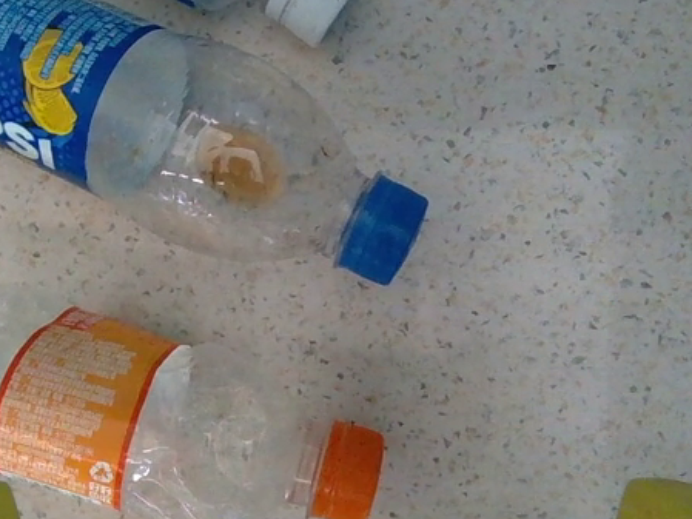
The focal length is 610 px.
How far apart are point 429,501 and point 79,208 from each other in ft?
0.552

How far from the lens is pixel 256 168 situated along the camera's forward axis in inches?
6.64

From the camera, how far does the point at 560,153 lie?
216 millimetres

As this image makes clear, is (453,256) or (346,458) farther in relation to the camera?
(453,256)

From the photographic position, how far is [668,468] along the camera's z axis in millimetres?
210

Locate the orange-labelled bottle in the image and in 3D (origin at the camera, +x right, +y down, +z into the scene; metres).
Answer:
[142, 436], at (-0.056, 0.049, 0.162)

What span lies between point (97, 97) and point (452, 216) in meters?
0.122

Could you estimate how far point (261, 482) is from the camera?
16.9 centimetres

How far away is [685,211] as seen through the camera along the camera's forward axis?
0.213m

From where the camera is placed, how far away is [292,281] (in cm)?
21.9

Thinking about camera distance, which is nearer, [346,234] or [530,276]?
[346,234]

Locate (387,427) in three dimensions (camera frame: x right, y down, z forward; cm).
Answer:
(1.5, 6.0, 21.5)

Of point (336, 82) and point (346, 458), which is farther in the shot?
point (336, 82)

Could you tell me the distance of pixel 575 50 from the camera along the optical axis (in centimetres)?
21.8

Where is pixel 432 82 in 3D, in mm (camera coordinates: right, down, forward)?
(30, -63, 219)

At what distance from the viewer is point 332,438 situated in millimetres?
178

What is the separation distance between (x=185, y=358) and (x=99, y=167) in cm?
6.2

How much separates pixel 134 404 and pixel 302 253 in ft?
0.216
